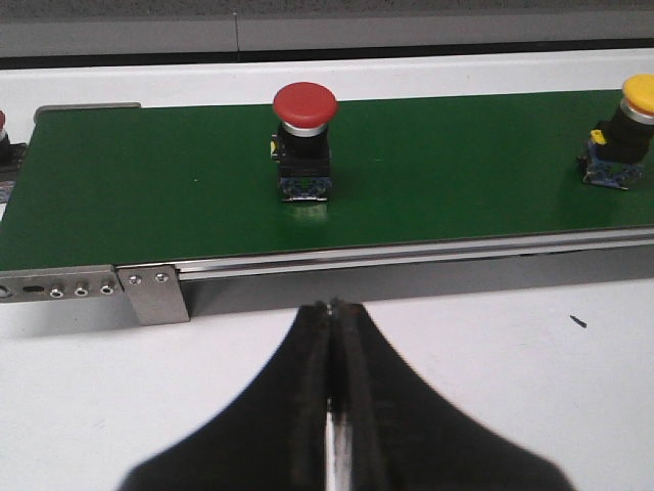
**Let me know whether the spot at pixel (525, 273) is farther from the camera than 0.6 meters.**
nope

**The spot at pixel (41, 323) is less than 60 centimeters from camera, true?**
yep

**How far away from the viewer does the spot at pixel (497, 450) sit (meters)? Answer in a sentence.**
Looking through the camera, the spot at pixel (497, 450) is about 0.062 meters away.

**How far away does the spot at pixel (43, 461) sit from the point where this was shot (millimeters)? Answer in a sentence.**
The distance from the camera to the spot at pixel (43, 461) is 294 millimeters.

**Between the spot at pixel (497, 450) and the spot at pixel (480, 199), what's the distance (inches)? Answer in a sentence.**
From the spot at pixel (497, 450) to the spot at pixel (480, 199) it is 12.0 inches.

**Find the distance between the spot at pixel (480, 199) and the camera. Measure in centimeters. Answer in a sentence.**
In this image, the depth of the spot at pixel (480, 199) is roughly 35.1 centimeters.

